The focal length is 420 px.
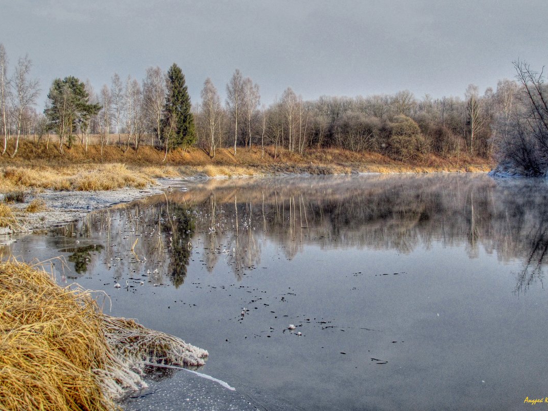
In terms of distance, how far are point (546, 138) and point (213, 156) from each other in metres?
37.7

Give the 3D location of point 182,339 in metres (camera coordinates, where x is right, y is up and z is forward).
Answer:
(-0.96, -1.39, 4.37)

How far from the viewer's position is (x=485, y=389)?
133 inches

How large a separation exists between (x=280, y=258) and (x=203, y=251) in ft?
5.52

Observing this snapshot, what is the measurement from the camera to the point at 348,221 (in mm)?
13012

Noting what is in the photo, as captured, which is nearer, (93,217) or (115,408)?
(115,408)

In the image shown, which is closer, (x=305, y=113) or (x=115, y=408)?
(x=115, y=408)

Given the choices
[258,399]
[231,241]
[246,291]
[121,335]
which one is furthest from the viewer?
[231,241]

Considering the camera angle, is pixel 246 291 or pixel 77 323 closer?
pixel 77 323

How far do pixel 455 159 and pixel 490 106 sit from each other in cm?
1572

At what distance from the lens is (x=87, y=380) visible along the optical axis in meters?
2.82

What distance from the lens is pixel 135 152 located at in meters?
52.7

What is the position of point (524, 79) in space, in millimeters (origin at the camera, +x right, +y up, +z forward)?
(20985, 10557, 35097)

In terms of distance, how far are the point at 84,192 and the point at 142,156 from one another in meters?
32.8

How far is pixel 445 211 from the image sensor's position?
15182mm

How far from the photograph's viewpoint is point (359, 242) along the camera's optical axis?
31.5 feet

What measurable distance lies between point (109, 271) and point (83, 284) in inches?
32.5

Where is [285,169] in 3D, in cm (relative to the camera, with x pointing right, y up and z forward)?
(144, 454, 5322)

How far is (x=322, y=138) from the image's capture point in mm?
72576

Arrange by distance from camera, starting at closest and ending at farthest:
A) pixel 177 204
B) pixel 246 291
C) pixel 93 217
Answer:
1. pixel 246 291
2. pixel 93 217
3. pixel 177 204

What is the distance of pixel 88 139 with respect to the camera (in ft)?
200

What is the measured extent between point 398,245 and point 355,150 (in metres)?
61.5

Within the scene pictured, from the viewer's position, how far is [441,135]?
7361 centimetres
